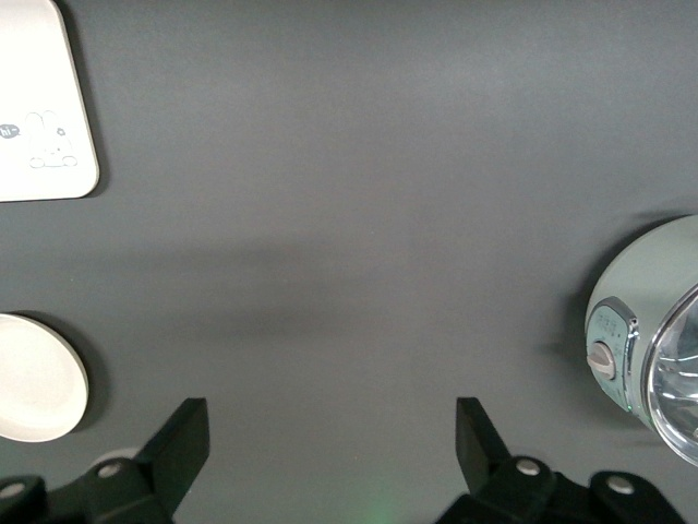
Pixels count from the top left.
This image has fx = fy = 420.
dist the plate near (33, 377) to the tray near (38, 104) - 0.371 m
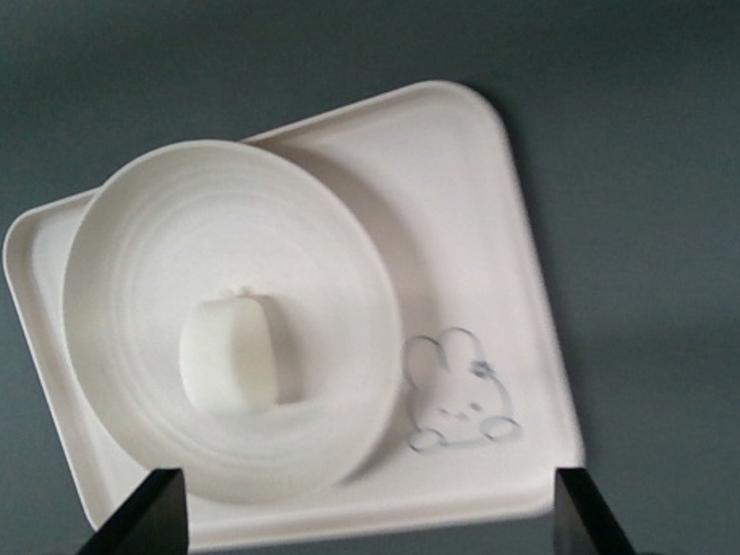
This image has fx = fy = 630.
dist the tray near (452, 194) to the bun near (232, 353) - 0.141 m
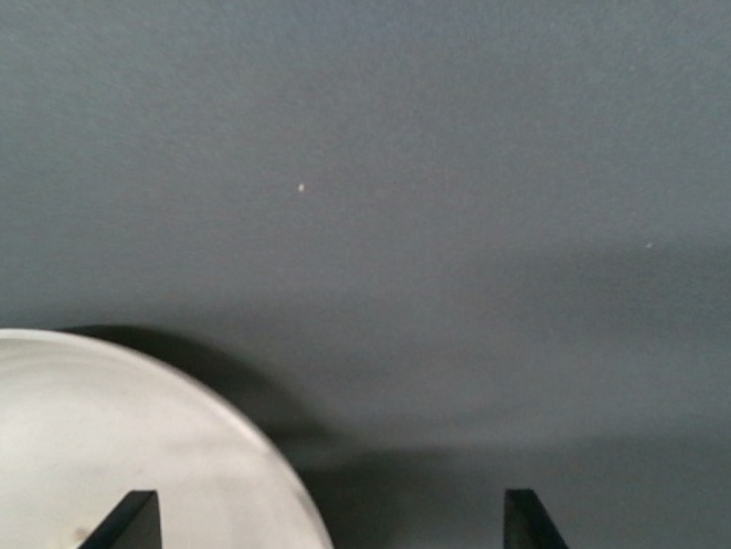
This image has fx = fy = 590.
dist the plate near (51, 438) to the spot at pixel (580, 507) - 0.194 m
